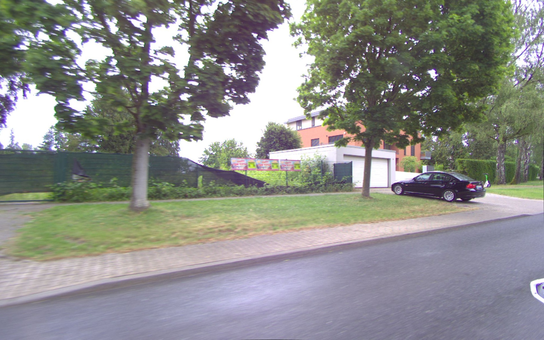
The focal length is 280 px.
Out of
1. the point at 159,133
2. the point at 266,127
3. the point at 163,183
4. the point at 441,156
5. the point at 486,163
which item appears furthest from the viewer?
the point at 441,156

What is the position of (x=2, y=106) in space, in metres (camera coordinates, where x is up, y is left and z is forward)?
(4.64, 19.88, 20.43)

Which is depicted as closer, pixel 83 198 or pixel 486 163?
pixel 83 198

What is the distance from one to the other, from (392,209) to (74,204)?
10471 millimetres

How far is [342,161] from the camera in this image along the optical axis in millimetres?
18644

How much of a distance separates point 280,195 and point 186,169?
4591 millimetres

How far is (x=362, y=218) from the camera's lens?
8.03m

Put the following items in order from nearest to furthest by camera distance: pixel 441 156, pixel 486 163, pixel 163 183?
pixel 163 183 < pixel 486 163 < pixel 441 156

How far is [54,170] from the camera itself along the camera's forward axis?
10416 millimetres

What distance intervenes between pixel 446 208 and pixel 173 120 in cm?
989

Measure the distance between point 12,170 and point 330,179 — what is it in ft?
48.7

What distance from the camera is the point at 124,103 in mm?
7252

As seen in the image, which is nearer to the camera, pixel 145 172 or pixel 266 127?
pixel 145 172

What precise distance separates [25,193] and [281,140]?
19392 millimetres

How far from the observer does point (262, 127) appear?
28602 mm

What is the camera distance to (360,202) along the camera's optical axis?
10943 millimetres

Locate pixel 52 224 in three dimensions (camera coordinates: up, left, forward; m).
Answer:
(-1.12, 4.92, 6.21)

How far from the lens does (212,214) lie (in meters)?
7.72

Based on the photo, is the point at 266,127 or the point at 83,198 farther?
the point at 266,127

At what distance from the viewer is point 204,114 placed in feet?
23.4

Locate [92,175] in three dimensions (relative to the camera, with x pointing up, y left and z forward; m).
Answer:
(-0.12, 7.19, 11.04)

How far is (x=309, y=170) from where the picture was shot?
20.7 meters

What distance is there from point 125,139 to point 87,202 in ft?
112
